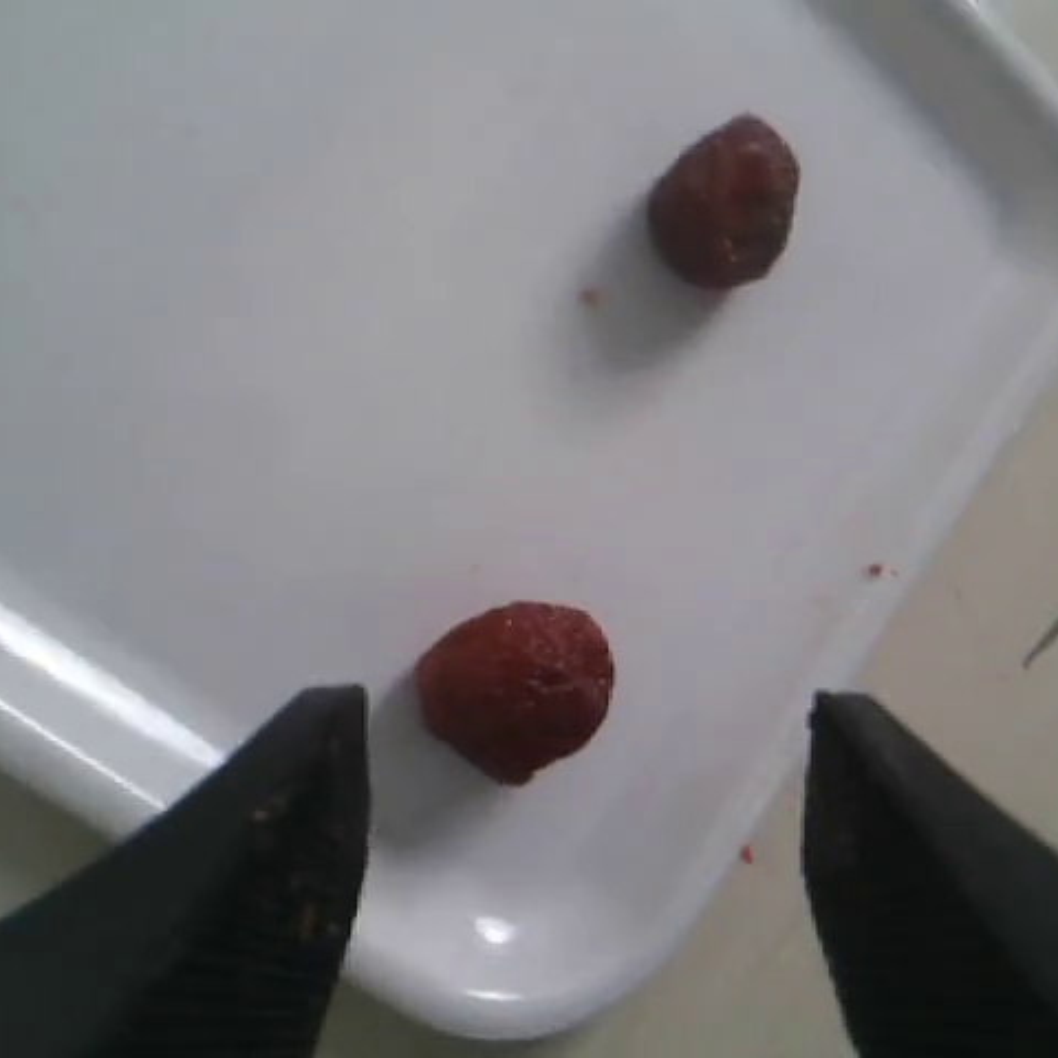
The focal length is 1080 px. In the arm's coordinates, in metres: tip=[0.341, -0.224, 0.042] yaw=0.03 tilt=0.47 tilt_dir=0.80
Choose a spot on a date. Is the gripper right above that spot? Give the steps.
Date: pixel (514, 691)
Going straight down, the gripper lands at: (513, 696)
Offset right in the picture ≈ 0.000 m
Offset up in the picture ≈ 0.000 m
Picture right, in the arm's axes = (cos(yaw), sin(yaw)) = (cos(0.03), sin(0.03)) = (1.000, 0.030)
Picture up, in the arm's axes = (-sin(yaw), cos(yaw)) = (-0.030, 1.000)
Move = offset right × picture right + offset up × picture up = 0.000 × (1.000, 0.030) + 0.000 × (-0.030, 1.000) = (0.000, 0.000) m
New position = tip + move = (0.341, -0.224) + (0.000, 0.000) = (0.341, -0.224) m
Length of the move = √(0.000² + 0.000²) = 0.000 m
Lined up (within 0.02 m)? 0.000 < 0.02, so yes
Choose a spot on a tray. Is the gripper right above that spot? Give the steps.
Tray: pixel (18, 664)
Going straight down, the gripper lands at: (513, 696)
Offset right in the picture ≈ -0.065 m
Offset up in the picture ≈ 0.005 m
Picture right, in the arm's axes = (cos(yaw), sin(yaw)) = (cos(0.03), sin(0.03)) = (1.000, 0.030)
Picture up, in the arm's axes = (-sin(yaw), cos(yaw)) = (-0.030, 1.000)
Move = offset right × picture right + offset up × picture up = -0.065 × (1.000, 0.030) + 0.005 × (-0.030, 1.000) = (-0.065, 0.003) m
New position = tip + move = (0.341, -0.224) + (-0.065, 0.003) = (0.276, -0.221) m
Length of the move = √((-0.065)² + 0.003²) = 0.065 m
Lined up (within 0.02 m)? 0.065 ≥ 0.02, so no
